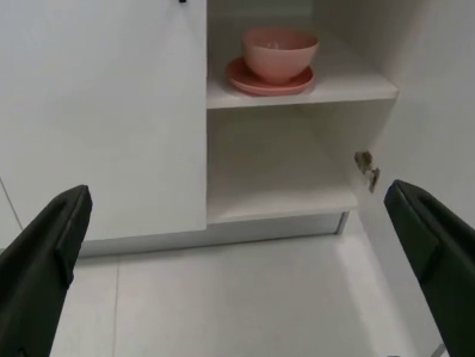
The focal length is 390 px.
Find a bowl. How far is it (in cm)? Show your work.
Pixel: (290, 59)
Endpoints: (244, 56), (313, 56)
Apparent size = 313 - 244 = 69 px
Actual size: about 12.0 cm
Distance from the camera = focal length * actual size / apparent size = 390 * 12.0 / 69 = 67.8 cm
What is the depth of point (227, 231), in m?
0.908
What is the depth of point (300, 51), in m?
0.657
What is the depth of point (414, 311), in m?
0.798
